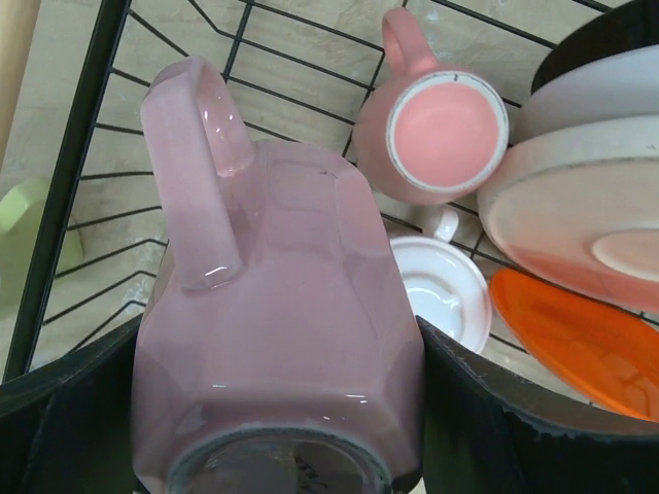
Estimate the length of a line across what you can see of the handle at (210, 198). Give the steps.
Real size ≈ 5.7 cm
Endpoints: (181, 62), (228, 279)
Size in pixels = √((228 - 181)² + (279 - 62)²) = 222 px
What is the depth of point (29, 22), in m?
0.151
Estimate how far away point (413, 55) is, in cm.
21.7
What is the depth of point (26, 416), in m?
0.073
